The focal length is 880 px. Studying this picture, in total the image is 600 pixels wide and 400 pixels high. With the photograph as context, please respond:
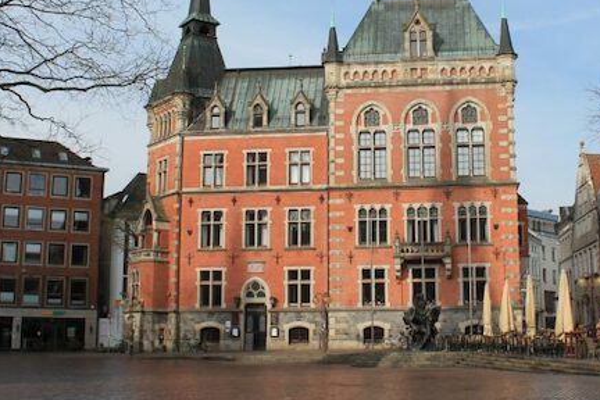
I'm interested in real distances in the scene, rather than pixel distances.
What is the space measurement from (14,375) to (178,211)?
24030 mm

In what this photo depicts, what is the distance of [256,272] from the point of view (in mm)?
48217

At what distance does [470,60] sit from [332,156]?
9.01 meters

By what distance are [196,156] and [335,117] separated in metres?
8.34

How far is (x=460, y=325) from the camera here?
4470 cm

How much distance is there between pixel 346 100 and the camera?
157 feet

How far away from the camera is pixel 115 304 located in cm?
6442

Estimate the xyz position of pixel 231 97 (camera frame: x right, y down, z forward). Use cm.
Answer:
(-406, -604, 5192)

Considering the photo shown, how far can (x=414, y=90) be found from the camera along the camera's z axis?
1853 inches

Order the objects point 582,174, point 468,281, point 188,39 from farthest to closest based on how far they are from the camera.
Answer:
point 582,174 > point 188,39 > point 468,281

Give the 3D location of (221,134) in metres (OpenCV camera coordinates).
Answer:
(-4.44, -3.74, 49.79)

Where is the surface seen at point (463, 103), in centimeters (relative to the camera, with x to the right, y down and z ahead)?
(870, -515, 4640)

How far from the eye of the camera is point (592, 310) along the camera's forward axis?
61703 millimetres

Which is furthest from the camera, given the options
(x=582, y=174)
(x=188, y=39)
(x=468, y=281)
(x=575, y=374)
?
(x=582, y=174)

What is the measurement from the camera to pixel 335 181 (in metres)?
47.4

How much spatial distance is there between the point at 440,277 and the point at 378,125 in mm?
8832

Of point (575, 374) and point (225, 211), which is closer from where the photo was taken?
point (575, 374)

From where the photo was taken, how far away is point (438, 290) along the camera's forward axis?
149 ft

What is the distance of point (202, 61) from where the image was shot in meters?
53.4

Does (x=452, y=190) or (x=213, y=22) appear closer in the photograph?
(x=452, y=190)

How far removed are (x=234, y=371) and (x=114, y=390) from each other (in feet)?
28.8

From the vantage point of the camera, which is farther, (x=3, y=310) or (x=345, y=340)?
(x=3, y=310)

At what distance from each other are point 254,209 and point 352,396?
31904mm
